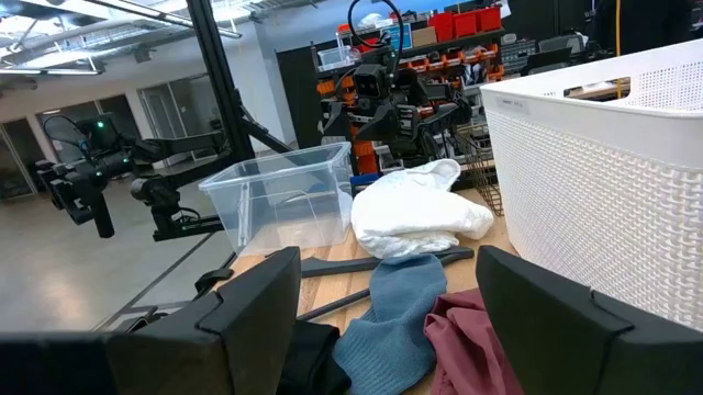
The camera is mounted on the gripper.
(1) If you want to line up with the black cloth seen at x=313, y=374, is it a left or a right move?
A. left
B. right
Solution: A.
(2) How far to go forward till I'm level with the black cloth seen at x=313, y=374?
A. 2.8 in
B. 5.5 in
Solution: B.
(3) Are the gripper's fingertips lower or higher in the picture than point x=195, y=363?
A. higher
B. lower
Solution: A.
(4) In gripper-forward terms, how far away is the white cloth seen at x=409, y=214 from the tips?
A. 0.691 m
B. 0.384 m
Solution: B.
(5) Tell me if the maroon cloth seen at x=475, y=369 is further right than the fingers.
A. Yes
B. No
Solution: A.
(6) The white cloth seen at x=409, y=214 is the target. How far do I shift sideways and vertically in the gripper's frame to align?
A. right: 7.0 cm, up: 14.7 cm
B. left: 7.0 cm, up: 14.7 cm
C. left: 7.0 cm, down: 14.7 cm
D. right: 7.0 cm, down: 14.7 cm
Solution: D.
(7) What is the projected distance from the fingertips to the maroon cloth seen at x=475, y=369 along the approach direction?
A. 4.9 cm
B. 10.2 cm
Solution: B.
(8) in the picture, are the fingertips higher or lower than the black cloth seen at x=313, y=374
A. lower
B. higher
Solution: B.
